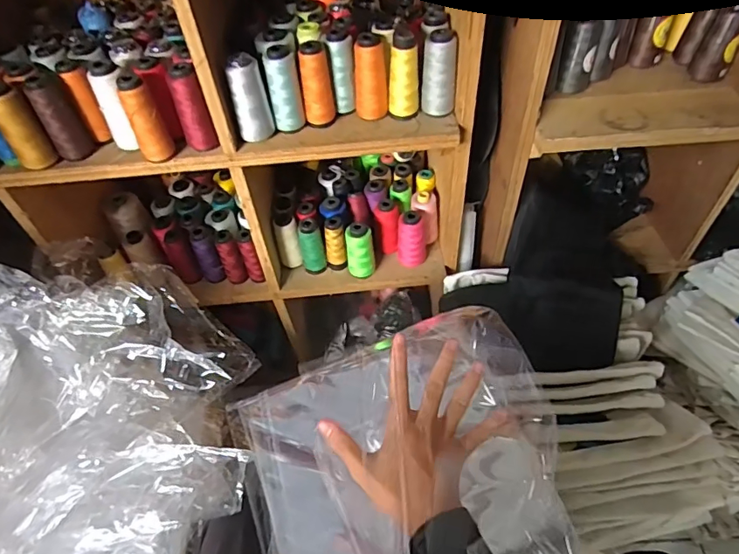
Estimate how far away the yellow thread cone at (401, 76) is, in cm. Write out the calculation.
Opposite edges: (404, 23), (404, 118)
True size ≈ 13.4 cm
Size in the image = 118 - 23 = 95 px
Focal length ≈ 490 px
Depth = focal length · true size / size in the image = 490 · 13.4 / 95 = 69.1 cm
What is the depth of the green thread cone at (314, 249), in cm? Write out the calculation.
Opposite edges: (307, 218), (316, 274)
True size ≈ 10.5 cm
Size in the image = √((316 - 307)² + (274 - 218)²) = 57 px
Depth = focal length · true size / size in the image = 490 · 10.5 / 57 = 90.3 cm
